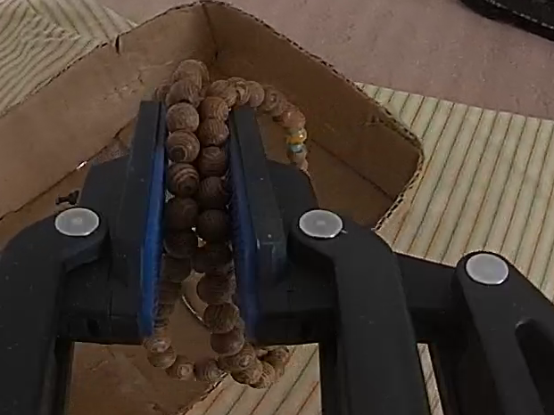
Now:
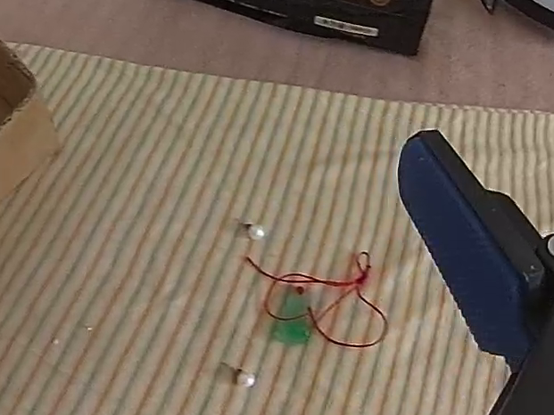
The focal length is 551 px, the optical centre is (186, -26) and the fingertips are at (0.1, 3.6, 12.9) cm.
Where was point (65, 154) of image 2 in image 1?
[415, 217]
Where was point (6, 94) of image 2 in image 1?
[343, 154]
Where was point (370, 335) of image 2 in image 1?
out of view
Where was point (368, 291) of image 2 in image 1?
out of view
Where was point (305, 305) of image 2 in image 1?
out of view
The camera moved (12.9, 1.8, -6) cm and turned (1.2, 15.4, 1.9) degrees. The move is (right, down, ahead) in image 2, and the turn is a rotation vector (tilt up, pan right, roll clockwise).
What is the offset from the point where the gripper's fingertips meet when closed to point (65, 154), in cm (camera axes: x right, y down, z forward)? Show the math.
Match in image 1: (415, 217)
Lens distortion: too large to triangulate
Depth by eye ≈ 33.0 cm
Right of the camera ≈ -7.6 cm
Down from the camera ≈ 11.4 cm
From the fingertips = (right, down, depth) − fingertips = (-7.6, 11.4, 33.0) − (0.1, 3.6, 12.9) = (-7.7, 7.8, 20.1) cm
Between the fingers? no
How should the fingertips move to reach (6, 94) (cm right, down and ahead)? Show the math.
Match in image 1: (343, 154)
Lens distortion: too large to triangulate
Depth by eye ≈ 34.9 cm
Right of the camera ≈ -12.0 cm
Down from the camera ≈ 8.1 cm
From the fingertips = (right, down, depth) − fingertips = (-12.0, 8.1, 34.9) − (0.1, 3.6, 12.9) = (-12.1, 4.5, 22.0) cm
Between the fingers? no
